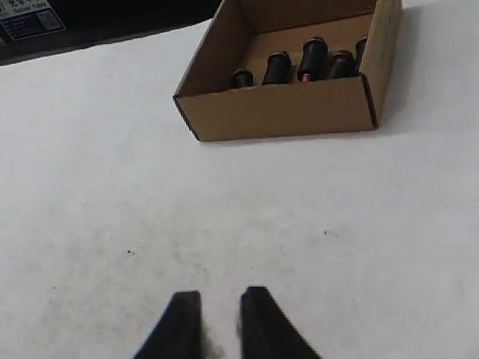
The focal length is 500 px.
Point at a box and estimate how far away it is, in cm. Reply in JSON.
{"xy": [274, 110], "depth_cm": 36.0}
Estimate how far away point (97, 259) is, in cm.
37.8
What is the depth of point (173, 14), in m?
0.61
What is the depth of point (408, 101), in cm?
35.5
